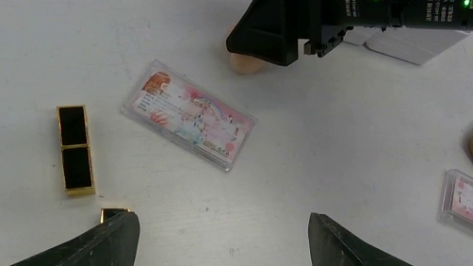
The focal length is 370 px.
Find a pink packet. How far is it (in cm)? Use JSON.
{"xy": [190, 127], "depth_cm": 34.8}
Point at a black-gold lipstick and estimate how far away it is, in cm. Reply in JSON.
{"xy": [74, 149], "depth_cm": 30.5}
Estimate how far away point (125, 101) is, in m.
0.351
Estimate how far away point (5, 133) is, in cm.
31.3
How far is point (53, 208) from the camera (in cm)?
30.9
